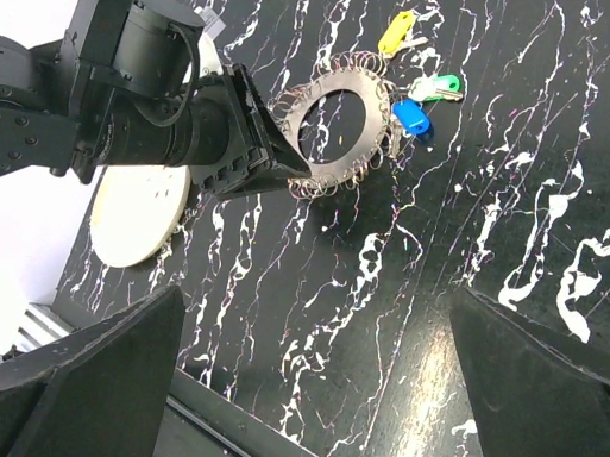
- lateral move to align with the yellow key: right 76 millimeters
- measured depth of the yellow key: 477 millimeters
